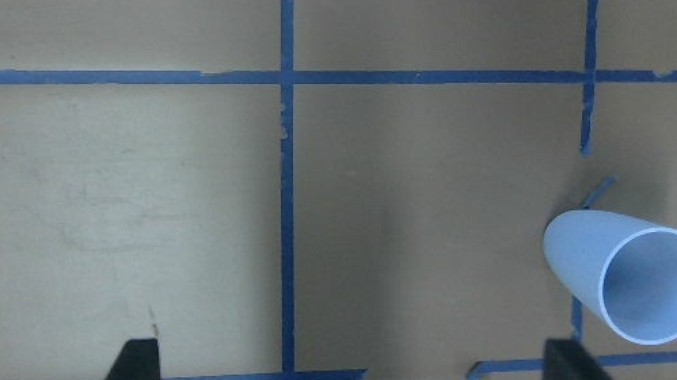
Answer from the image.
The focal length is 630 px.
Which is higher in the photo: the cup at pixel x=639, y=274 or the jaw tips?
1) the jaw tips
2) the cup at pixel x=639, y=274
2
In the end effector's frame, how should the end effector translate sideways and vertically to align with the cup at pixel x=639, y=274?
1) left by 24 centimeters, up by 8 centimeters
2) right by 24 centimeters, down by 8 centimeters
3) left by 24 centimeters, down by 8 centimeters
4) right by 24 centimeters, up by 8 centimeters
2
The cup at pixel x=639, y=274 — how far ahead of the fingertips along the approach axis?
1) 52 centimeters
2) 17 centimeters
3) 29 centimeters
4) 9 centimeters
3
